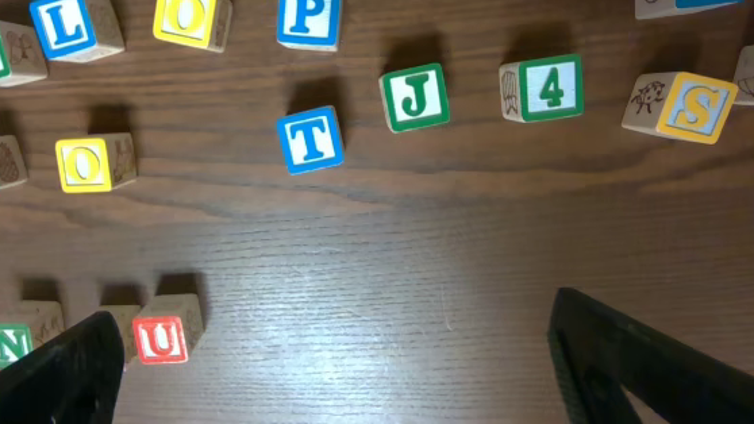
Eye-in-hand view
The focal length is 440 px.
<question>Ignore everything else; how wide is the yellow block at pixel [699, 101]? In inches, please. No need to be exact. Format: JSON</question>
<answer>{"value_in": 1}</answer>
<question>How far apart, point to point, are the yellow block at pixel [699, 101] and the yellow cube at pixel [195, 11]? In inches, please. No need to be exact. Format: JSON</question>
<answer>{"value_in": 10}</answer>
